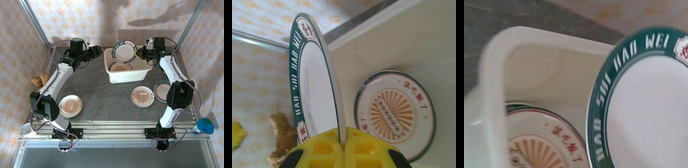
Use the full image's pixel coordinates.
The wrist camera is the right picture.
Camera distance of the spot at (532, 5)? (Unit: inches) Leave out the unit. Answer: 20.5
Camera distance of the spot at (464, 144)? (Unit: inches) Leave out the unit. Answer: 10.3
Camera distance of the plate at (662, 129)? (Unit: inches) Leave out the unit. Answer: 10.7
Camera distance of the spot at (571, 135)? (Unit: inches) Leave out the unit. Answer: 16.2
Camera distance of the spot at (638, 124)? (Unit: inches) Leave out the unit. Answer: 10.1
